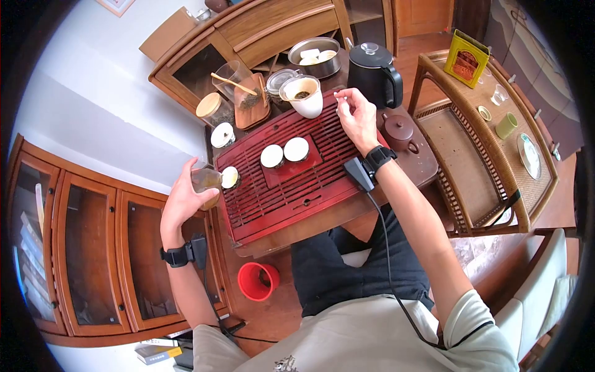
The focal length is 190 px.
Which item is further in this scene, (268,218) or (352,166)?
(268,218)

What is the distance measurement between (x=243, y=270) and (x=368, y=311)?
0.81 metres

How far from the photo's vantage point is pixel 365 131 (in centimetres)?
32.0

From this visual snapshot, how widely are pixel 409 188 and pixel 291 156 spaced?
239mm

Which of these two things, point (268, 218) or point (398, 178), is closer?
point (398, 178)

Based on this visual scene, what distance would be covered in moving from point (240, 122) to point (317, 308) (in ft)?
1.97

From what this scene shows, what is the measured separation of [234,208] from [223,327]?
104.3 cm

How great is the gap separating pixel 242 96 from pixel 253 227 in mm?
448

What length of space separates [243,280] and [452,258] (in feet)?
3.26

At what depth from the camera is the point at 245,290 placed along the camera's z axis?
0.93 metres

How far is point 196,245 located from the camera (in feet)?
1.06

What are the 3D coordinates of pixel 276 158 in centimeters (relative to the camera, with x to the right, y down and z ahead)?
(-4.5, -7.7, 40.1)

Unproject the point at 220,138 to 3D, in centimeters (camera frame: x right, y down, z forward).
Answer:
(-24.6, -17.6, 55.1)

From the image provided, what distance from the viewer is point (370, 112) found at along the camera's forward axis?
304 mm

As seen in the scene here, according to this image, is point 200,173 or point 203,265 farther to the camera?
point 200,173

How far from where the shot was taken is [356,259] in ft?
1.79

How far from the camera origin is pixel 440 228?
9.87 inches

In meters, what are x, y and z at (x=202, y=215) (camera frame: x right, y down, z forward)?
(-0.655, 0.147, 1.189)

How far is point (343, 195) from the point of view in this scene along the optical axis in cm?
38.2

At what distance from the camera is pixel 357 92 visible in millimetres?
300

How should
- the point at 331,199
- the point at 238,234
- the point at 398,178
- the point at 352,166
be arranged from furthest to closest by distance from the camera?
the point at 238,234 > the point at 331,199 > the point at 352,166 > the point at 398,178

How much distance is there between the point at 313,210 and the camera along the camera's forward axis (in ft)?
1.30

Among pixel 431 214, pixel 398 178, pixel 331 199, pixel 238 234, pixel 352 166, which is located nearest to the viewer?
pixel 431 214
